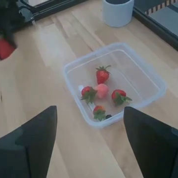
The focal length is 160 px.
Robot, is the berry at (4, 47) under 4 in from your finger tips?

no

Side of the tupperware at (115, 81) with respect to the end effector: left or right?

right

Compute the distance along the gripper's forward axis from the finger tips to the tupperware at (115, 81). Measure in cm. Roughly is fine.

28 cm

